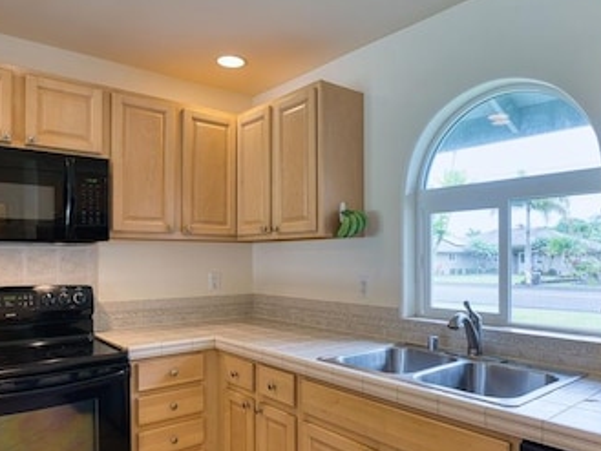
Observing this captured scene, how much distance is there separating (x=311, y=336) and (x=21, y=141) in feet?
5.31

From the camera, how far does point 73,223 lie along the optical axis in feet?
7.95

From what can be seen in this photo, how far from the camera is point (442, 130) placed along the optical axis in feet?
7.73

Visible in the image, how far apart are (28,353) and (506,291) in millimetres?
2051

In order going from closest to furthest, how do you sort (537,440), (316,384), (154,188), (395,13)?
(537,440) → (316,384) → (395,13) → (154,188)

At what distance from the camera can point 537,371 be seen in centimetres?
170

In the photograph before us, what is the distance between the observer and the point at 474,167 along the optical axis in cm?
224

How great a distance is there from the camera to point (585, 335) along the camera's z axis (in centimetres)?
178

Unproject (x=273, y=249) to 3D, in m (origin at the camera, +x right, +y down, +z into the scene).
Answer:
(-0.17, 0.16, 3.25)

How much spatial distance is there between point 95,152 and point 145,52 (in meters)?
0.62

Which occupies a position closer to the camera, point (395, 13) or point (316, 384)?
point (316, 384)

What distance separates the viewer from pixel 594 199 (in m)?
1.80

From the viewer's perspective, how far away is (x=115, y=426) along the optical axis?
2.16 metres

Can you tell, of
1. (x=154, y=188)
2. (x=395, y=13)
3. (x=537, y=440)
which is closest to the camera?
(x=537, y=440)

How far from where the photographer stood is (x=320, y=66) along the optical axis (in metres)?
2.91

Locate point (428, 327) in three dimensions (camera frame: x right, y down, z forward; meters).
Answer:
(0.58, 0.46, 2.21)

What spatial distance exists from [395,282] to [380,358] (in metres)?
0.42

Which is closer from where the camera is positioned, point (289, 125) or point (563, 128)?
point (563, 128)

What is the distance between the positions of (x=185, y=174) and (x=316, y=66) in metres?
0.97

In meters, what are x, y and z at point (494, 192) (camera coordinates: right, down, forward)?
(0.84, -0.14, 2.13)

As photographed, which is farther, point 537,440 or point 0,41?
point 0,41

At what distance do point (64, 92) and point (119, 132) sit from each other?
29cm

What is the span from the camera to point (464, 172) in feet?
7.45
